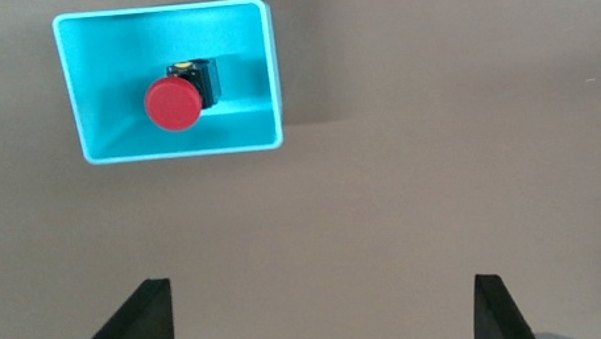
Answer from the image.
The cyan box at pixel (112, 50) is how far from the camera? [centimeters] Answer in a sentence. In this image, the depth of the cyan box at pixel (112, 50) is roughly 40.5cm.
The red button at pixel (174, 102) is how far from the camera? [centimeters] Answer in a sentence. In this image, the depth of the red button at pixel (174, 102) is roughly 35.7cm.
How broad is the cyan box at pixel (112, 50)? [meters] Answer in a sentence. The span of the cyan box at pixel (112, 50) from edge to edge is 0.148m.
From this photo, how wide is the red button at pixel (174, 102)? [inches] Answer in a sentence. For the red button at pixel (174, 102), the width is 1.5in.
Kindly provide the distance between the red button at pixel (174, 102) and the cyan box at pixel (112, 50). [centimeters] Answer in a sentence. From the red button at pixel (174, 102) to the cyan box at pixel (112, 50) it is 9.2cm.
